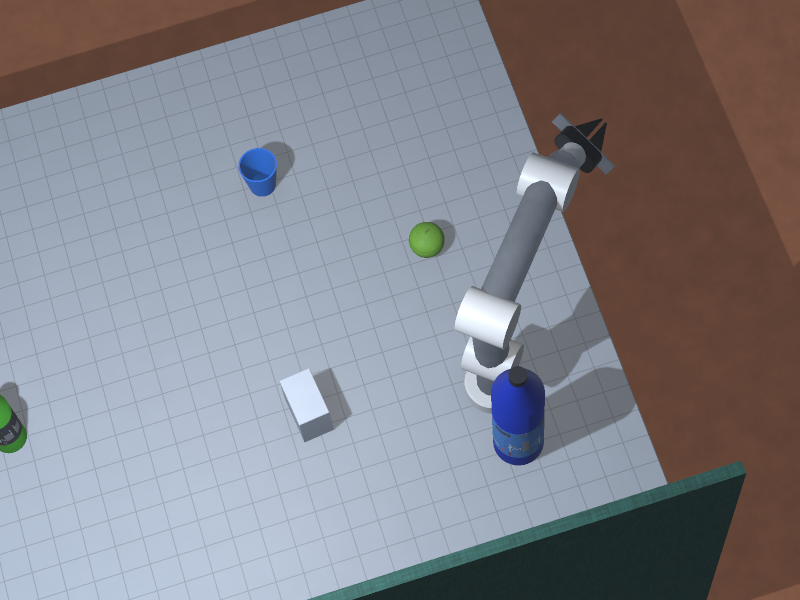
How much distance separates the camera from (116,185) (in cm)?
365.2

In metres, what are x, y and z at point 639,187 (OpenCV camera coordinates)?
(0.537, -0.252, 4.400)

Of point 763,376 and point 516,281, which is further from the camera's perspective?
point 763,376

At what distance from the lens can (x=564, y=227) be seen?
356.3 centimetres

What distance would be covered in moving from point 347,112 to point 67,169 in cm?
53.5

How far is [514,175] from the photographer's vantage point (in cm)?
361.2

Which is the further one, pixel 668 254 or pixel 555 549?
pixel 668 254

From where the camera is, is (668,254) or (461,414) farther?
(668,254)

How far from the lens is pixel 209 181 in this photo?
143.46 inches

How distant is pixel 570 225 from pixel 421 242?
3.061ft

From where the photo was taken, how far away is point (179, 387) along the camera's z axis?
3479mm

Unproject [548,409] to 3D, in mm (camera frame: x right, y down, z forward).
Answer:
(259, 191, 3422)

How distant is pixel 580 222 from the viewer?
14.349 feet

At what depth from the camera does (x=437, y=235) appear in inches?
138.22

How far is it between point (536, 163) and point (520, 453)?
1.612 ft

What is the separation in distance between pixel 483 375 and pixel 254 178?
0.64 metres

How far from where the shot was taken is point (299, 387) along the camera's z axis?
3372 millimetres
